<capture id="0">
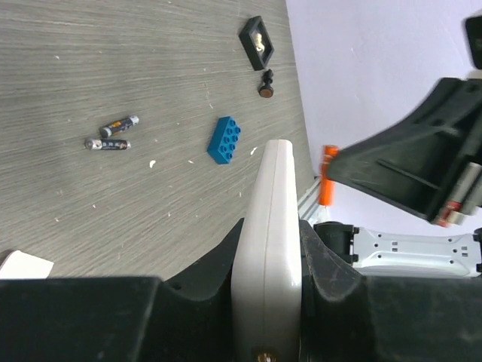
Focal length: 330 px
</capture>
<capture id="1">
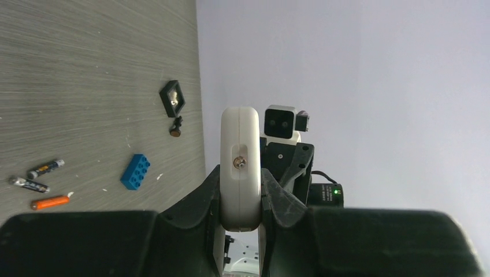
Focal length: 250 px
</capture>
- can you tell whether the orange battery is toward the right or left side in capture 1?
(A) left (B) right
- (A)
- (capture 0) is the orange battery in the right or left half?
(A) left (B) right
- (B)
